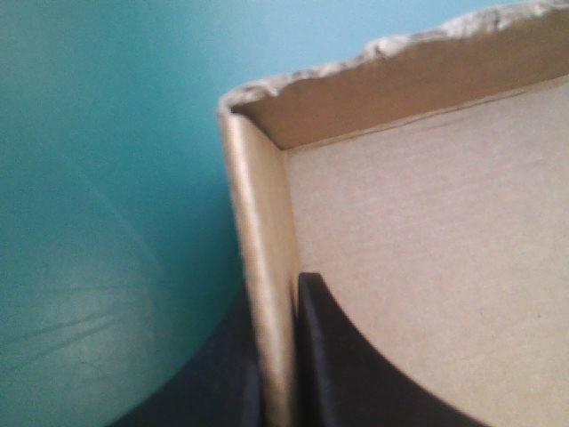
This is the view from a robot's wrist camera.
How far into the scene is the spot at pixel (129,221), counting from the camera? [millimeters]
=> 181mm
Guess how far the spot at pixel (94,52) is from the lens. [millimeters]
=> 177mm
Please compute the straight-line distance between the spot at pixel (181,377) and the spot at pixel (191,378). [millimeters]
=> 2mm
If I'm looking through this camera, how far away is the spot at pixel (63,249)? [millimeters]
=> 181mm
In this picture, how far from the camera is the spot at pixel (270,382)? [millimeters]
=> 84mm
